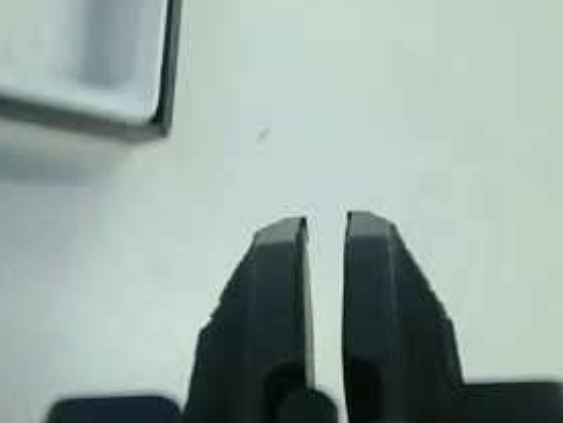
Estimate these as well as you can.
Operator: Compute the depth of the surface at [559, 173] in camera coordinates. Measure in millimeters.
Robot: ~275 millimeters
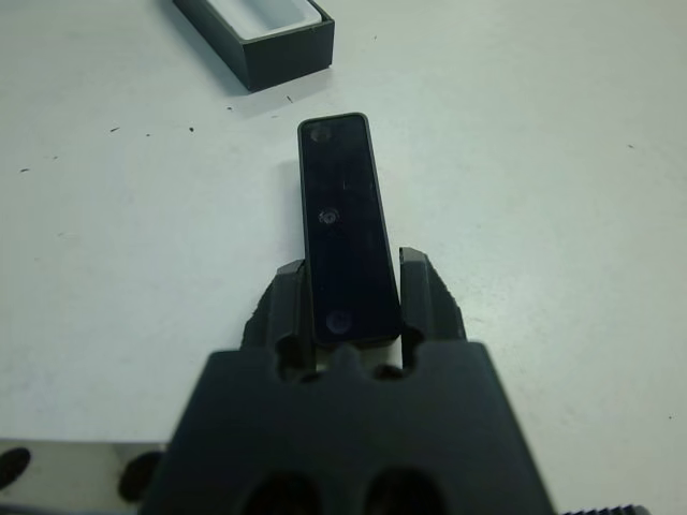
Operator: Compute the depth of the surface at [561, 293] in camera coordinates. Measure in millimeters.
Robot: ~122 millimeters
